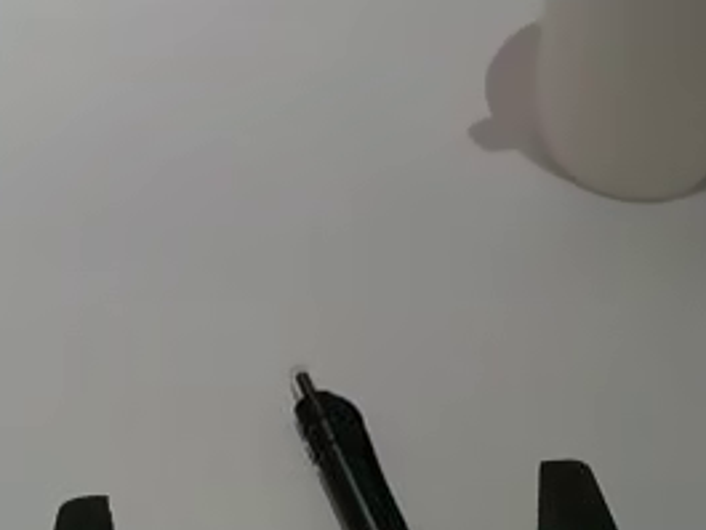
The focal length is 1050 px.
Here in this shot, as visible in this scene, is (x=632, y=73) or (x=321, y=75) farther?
(x=321, y=75)

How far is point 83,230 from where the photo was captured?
31.3 centimetres

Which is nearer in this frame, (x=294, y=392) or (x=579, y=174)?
(x=294, y=392)

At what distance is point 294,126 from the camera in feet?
1.127

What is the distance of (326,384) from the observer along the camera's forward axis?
29.3cm

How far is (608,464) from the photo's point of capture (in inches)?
11.22

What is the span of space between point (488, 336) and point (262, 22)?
0.145m

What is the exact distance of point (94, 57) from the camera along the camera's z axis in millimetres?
354

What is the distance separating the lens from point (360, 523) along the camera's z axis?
0.266 meters

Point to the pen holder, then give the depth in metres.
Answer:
(683, 14), 0.264 metres

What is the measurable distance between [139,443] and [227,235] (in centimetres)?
7.0

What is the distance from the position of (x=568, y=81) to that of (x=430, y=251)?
65mm

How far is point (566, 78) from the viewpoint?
1.012ft

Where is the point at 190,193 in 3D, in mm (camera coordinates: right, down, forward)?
(-51, -23, 324)

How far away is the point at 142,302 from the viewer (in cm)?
30.1

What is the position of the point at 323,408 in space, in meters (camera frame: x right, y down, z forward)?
(-0.008, 0.037, 0.282)

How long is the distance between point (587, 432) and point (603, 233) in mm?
68

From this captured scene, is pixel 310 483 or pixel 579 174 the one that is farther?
pixel 579 174
